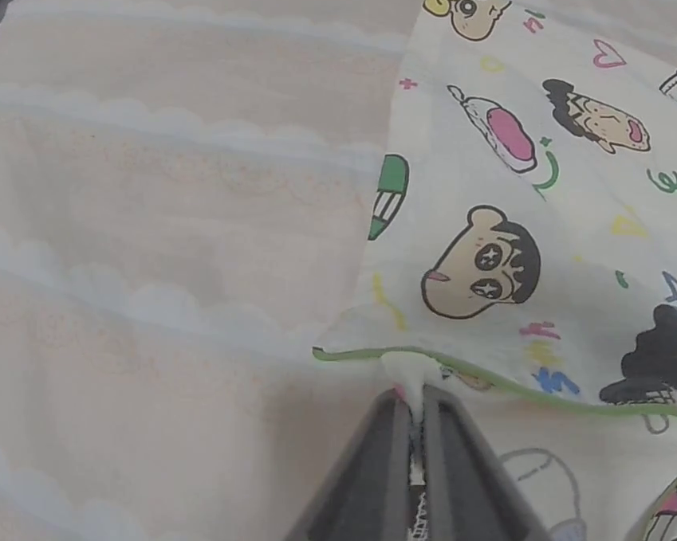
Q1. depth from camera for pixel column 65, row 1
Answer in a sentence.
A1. From where the picture was taken, pixel column 65, row 1 is about 192 millimetres away.

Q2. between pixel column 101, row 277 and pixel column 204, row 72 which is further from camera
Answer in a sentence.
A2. Between pixel column 101, row 277 and pixel column 204, row 72, the one lying at greater depth is pixel column 204, row 72.

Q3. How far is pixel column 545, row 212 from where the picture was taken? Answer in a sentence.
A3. Seen from the camera, pixel column 545, row 212 lies at a depth of 135 millimetres.

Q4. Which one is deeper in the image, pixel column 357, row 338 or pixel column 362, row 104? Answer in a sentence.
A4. In terms of distance to the camera, between pixel column 362, row 104 and pixel column 357, row 338 the larger belongs to pixel column 362, row 104.

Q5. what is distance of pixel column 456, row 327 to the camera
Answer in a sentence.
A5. From the lens, pixel column 456, row 327 is about 123 millimetres away.

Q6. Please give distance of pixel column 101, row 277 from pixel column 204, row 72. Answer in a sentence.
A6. A straight line from pixel column 101, row 277 to pixel column 204, row 72 would be 97 millimetres long.

